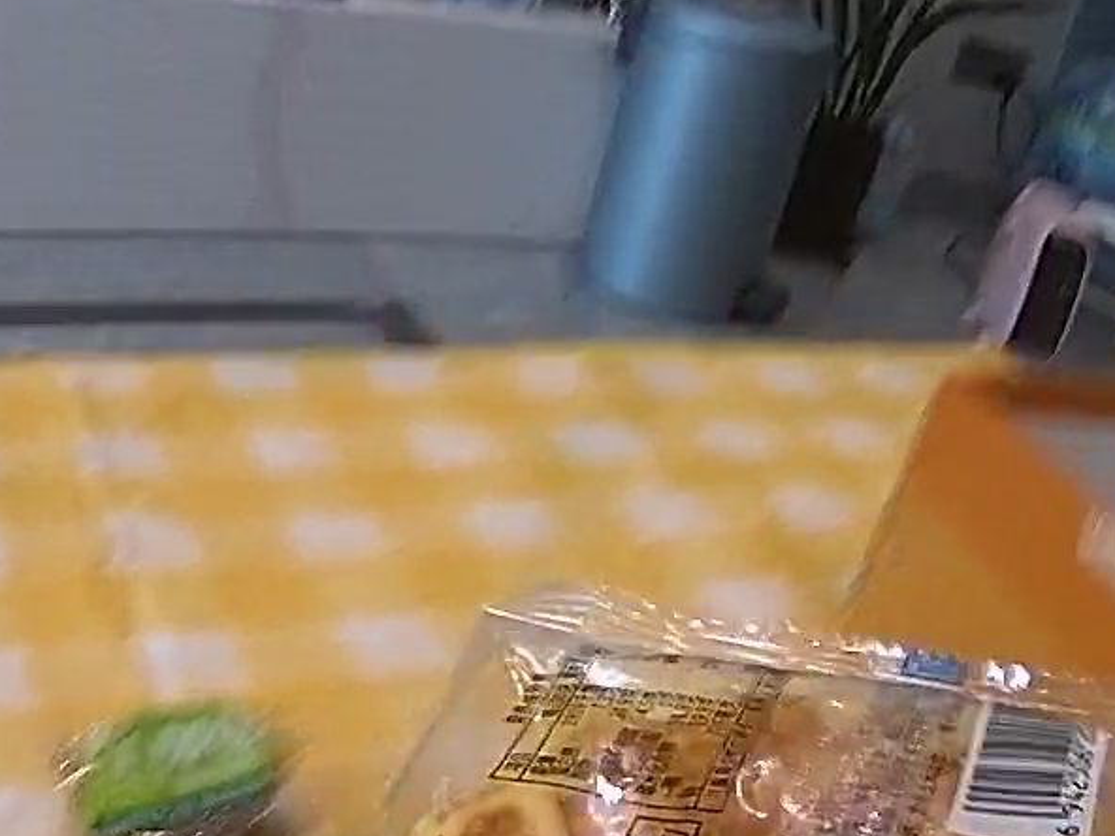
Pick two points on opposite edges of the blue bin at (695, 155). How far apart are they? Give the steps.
Real span ≈ 24.2 cm
Edge pixels: (613, 127), (790, 187)
Apparent span = √((790 − 613)² + (187 − 127)²) = 187 px
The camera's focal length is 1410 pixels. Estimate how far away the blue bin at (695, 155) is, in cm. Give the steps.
Distance from the camera = focal length × real span ÷ apparent span = 1410 × 24.2 ÷ 187 = 182.5 cm
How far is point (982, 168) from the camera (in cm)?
263.3
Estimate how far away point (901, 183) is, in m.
2.356
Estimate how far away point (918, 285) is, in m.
2.244
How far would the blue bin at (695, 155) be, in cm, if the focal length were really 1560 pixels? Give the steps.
Distance from the camera = focal length × real span ÷ apparent span = 1560 × 24.2 ÷ 187 = 201.9 cm
